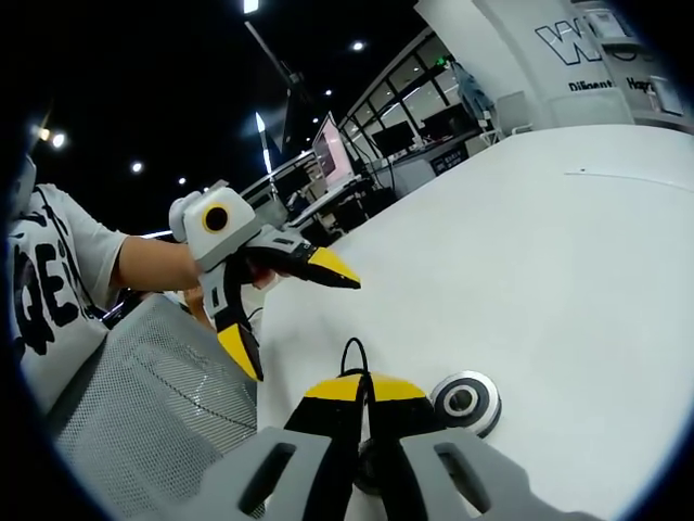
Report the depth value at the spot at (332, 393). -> It's about 3.2 inches away.
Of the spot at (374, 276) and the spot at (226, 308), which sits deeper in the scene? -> The spot at (374, 276) is further.
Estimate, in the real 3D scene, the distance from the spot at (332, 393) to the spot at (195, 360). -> approx 9.8 inches
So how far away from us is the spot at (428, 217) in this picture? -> Depth: 16.5 inches.
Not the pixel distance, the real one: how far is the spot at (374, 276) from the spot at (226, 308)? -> 8.4 inches
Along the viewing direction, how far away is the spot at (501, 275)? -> 7.4 inches.
